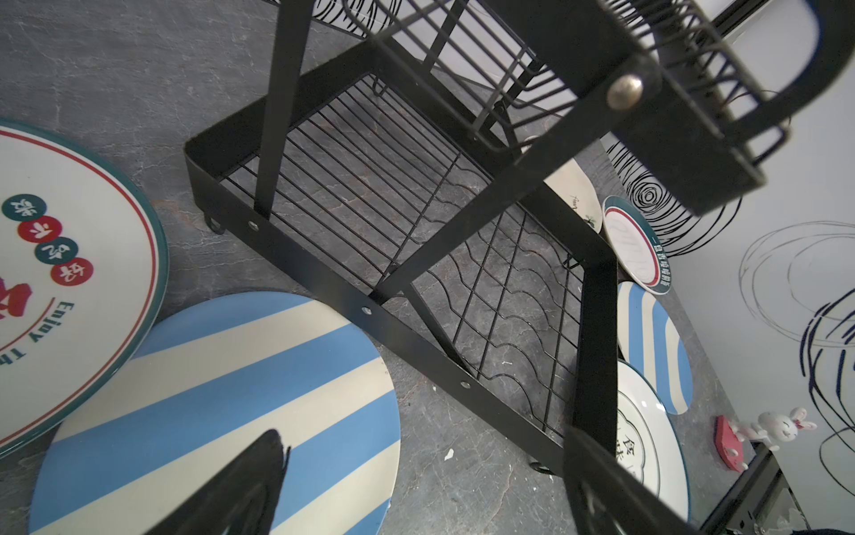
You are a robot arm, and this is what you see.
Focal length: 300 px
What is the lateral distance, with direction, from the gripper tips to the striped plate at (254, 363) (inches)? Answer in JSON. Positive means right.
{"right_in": -5.0}
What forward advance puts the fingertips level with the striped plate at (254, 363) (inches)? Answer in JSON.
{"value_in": 4.5}
